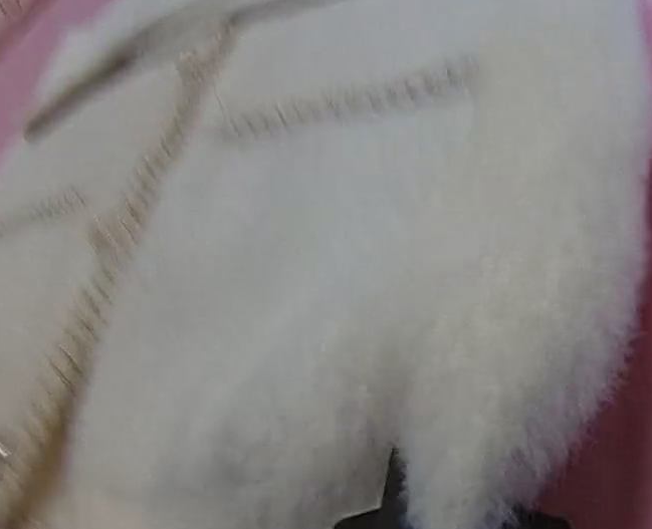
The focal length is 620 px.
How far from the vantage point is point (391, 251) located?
19.6 centimetres

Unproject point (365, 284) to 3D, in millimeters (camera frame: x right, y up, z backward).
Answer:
(12, -6, -194)

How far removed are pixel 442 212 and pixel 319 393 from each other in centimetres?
6.8

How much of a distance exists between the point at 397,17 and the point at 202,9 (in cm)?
21.6

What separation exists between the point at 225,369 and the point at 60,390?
93 mm

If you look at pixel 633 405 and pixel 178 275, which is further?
pixel 178 275

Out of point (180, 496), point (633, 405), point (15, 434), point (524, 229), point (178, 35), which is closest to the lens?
point (633, 405)

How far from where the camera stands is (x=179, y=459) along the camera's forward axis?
19.9 cm

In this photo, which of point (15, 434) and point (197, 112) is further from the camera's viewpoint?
point (197, 112)

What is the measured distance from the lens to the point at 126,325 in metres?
0.252

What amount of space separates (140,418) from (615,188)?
18.0cm

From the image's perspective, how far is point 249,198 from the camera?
256 mm

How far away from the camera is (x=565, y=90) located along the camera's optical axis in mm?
199

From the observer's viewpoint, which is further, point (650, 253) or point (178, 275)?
point (178, 275)

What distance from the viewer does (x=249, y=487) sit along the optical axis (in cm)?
17.9

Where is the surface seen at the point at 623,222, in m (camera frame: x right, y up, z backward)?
(0.080, 0.012, -0.152)

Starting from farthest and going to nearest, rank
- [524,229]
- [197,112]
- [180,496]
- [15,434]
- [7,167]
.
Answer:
[7,167] → [197,112] → [15,434] → [180,496] → [524,229]

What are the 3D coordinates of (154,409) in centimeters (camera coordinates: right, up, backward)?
(-6.5, -5.1, -21.6)

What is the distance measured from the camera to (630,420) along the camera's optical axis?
0.451 ft

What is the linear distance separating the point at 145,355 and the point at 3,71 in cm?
87.0

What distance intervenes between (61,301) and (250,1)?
23.6 cm

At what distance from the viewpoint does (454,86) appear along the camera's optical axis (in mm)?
231

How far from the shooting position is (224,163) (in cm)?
28.4
